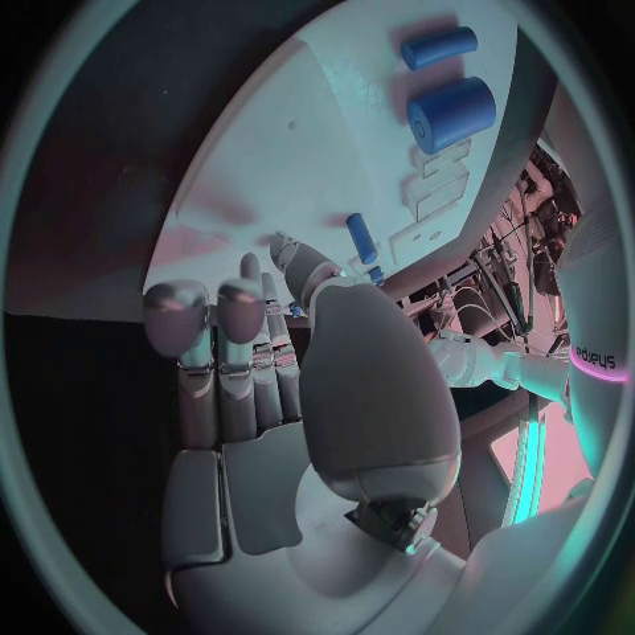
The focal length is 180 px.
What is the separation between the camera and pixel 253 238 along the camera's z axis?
14.7 cm

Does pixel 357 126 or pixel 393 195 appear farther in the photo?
pixel 393 195

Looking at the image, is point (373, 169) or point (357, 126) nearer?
point (357, 126)

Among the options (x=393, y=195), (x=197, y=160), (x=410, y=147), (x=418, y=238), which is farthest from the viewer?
(x=418, y=238)

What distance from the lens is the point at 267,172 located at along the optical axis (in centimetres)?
9.9

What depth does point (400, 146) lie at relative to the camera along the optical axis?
10.7cm

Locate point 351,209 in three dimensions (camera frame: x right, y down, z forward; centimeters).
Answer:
(3.7, -8.4, 16.0)

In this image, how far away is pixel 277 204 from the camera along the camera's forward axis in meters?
0.13

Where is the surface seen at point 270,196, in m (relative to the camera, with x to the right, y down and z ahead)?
(-0.031, -0.070, 0.117)

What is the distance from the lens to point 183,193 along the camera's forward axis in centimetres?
8.4

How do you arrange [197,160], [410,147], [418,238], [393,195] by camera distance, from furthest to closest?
1. [418,238]
2. [393,195]
3. [410,147]
4. [197,160]

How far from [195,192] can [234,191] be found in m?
0.03

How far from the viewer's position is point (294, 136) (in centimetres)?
8.5

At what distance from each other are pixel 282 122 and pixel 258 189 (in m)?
0.04

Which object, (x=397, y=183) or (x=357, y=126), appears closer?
(x=357, y=126)

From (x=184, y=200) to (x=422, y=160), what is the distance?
0.18m

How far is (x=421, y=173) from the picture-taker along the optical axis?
0.12 meters

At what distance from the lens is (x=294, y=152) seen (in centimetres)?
9.4

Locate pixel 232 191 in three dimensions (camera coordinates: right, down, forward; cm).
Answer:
(-5.3, -6.6, 9.9)

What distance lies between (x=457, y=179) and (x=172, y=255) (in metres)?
0.28

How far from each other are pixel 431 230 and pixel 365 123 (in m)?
0.21

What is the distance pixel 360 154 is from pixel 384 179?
4.0 cm

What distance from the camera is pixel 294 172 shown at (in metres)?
0.11
